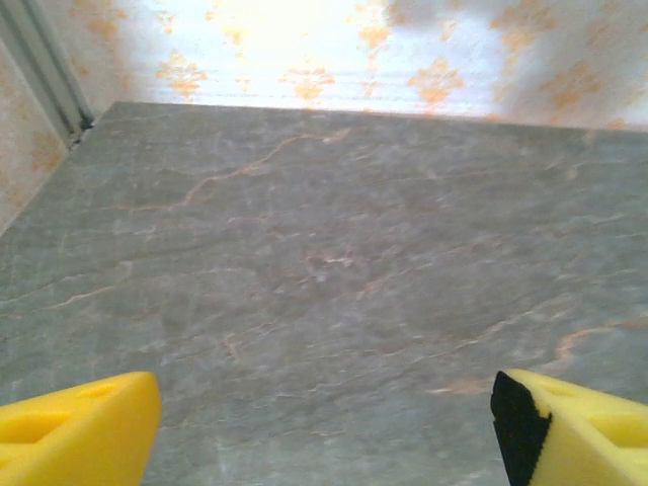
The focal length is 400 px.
Question: Which of these two is further from the camera: the spot at (470, 376), the spot at (92, 67)? Return JSON.
Answer: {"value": "spot at (92, 67)"}

Question: Figure out whether the spot at (412, 34) or the spot at (554, 266) is nearer the camera. Return JSON.
Answer: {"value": "spot at (554, 266)"}

Question: How much farther away does the spot at (520, 236) sit than the spot at (405, 377)? (Unit: millimeters) A rough figure will do. Return JSON.
Answer: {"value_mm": 78}

Question: How far is the spot at (116, 429) from where the picture was taken? (Unit: millimeters) A rough figure will do. Return JSON.
Answer: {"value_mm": 78}

Question: Could you work out the distance between the spot at (116, 429) and the spot at (92, 67)? (Unit: millimeters) A rough figure will do. Return JSON.
Answer: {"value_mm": 500}

Question: how far apart the spot at (412, 34) and the spot at (470, 376)
(Unit: millimeters) A rough figure will do. Return JSON.
Answer: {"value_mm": 329}

